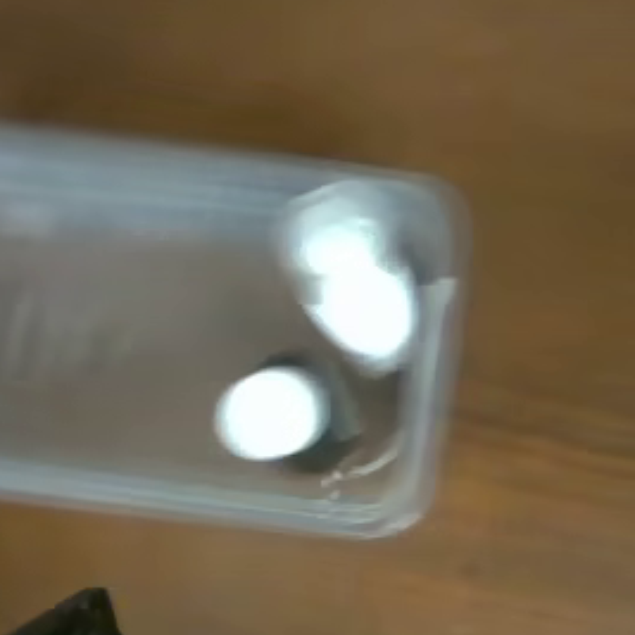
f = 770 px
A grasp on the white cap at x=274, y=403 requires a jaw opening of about 0.038 m.
